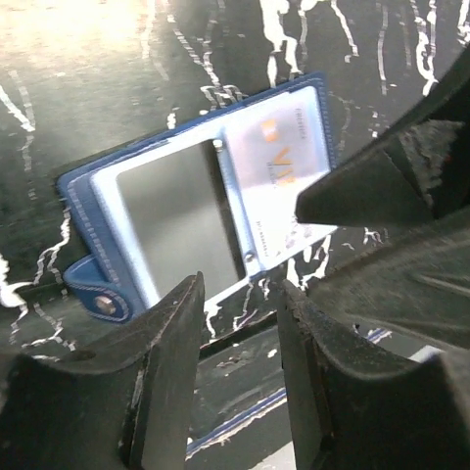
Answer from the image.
the pale VIP card at (280, 162) distance along gripper axis:
9.3cm
forward gripper travel left to the card holder at (203, 210):
5.9cm
left or right from the gripper to the pale VIP card at (280, 162):
right
